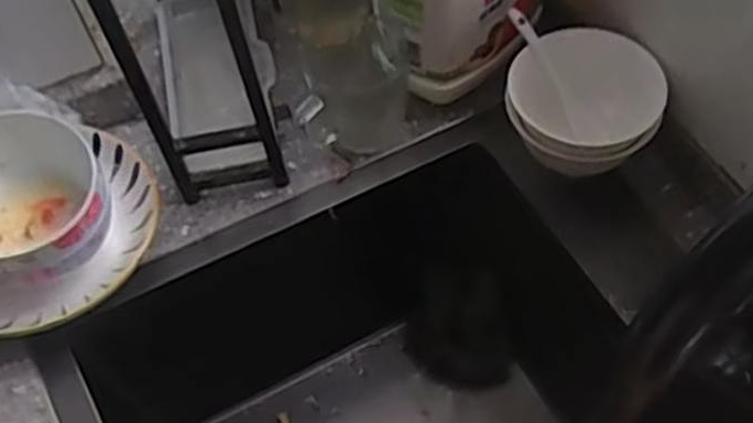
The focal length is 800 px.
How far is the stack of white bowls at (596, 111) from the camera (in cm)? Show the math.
Edge pixels: (504, 102), (667, 102)
True span: about 12.0 cm
Span in pixels = 667 - 504 = 163 px
Distance from the camera = focal length * true span / span in pixels = 800 * 12.0 / 163 = 58.9 cm
